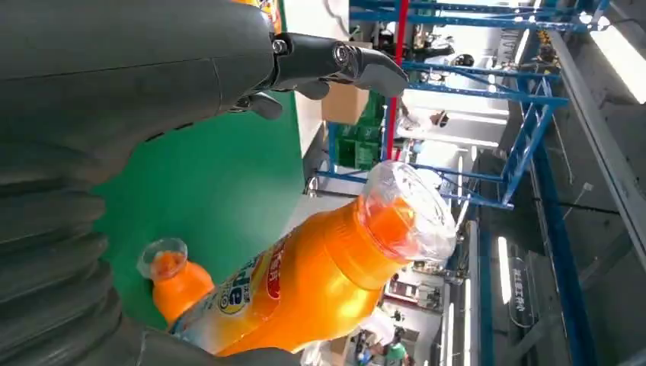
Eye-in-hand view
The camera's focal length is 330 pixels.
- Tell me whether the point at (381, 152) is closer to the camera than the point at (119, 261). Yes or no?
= no
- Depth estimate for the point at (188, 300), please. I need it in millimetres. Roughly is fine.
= 430
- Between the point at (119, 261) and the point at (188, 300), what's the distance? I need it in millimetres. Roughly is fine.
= 98
